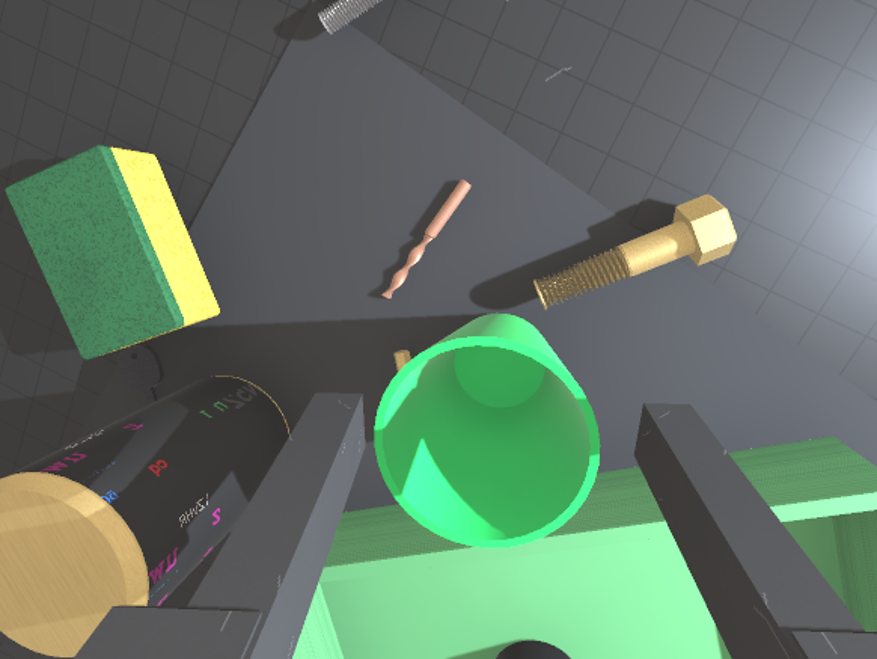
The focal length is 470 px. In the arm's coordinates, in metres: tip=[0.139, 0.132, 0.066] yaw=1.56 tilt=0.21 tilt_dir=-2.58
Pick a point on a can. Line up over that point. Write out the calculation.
Can: pixel (124, 511)
Spot straight below the gripper: (511, 336)
Error right in the image ≈ -0.130 m
Error up in the image ≈ -0.046 m
Image right, in the arm's axes = (cos(yaw), sin(yaw)) = (cos(1.56), sin(1.56)) = (0.011, 1.000)
Image up, in the arm's axes = (-sin(yaw), cos(yaw)) = (-1.000, 0.011)
Move = error right · image right + error up · image up = -0.130 · (0.011, 1.000) + (-0.046) · (-1.000, 0.011) = (0.045, -0.131) m
Goal = tip + move = (0.139, 0.132) + (0.045, -0.131) = (0.184, 0.001) m
Distance to move = √(0.045² + (-0.131)²) = 0.139 m
Already lined up (within 0.02 m)? 0.139 ≥ 0.02, so no
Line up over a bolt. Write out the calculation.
Bolt: pixel (690, 236)
Spot straight below the gripper: (511, 336)
Error right in the image ≈ 0.075 m
Error up in the image ≈ 0.054 m
Image right, in the arm's axes = (cos(yaw), sin(yaw)) = (cos(1.56), sin(1.56)) = (0.011, 1.000)
Image up, in the arm's axes = (-sin(yaw), cos(yaw)) = (-1.000, 0.011)
Move = error right · image right + error up · image up = 0.075 · (0.011, 1.000) + 0.054 · (-1.000, 0.011) = (-0.053, 0.076) m
Goal = tip + move = (0.139, 0.132) + (-0.053, 0.076) = (0.086, 0.208) m
Distance to move = √((-0.053)² + 0.076²) = 0.093 m
Already lined up (within 0.02 m)? 0.093 ≥ 0.02, so no
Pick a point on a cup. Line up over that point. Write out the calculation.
Cup: pixel (487, 436)
Spot straight below the gripper: (511, 336)
Error right in the image ≈ -0.009 m
Error up in the image ≈ -0.042 m
Image right, in the arm's axes = (cos(yaw), sin(yaw)) = (cos(1.56), sin(1.56)) = (0.011, 1.000)
Image up, in the arm's axes = (-sin(yaw), cos(yaw)) = (-1.000, 0.011)
Move = error right · image right + error up · image up = -0.009 · (0.011, 1.000) + (-0.042) · (-1.000, 0.011) = (0.042, -0.009) m
Goal = tip + move = (0.139, 0.132) + (0.042, -0.009) = (0.181, 0.123) m
Distance to move = √(0.042² + (-0.009)²) = 0.043 m
Already lined up (within 0.02 m)? 0.043 ≥ 0.02, so no
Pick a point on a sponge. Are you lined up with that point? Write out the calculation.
Sponge: pixel (112, 249)
Spot straight below the gripper: (511, 336)
Error right in the image ≈ -0.192 m
Error up in the image ≈ 0.038 m
Image right, in the arm's axes = (cos(yaw), sin(yaw)) = (cos(1.56), sin(1.56)) = (0.011, 1.000)
Image up, in the arm's axes = (-sin(yaw), cos(yaw)) = (-1.000, 0.011)
Move = error right · image right + error up · image up = -0.192 · (0.011, 1.000) + 0.038 · (-1.000, 0.011) = (-0.040, -0.192) m
Goal = tip + move = (0.139, 0.132) + (-0.040, -0.192) = (0.099, -0.060) m
Distance to move = √((-0.040)² + (-0.192)²) = 0.196 m
Lined up (within 0.02 m)? 0.196 ≥ 0.02, so no
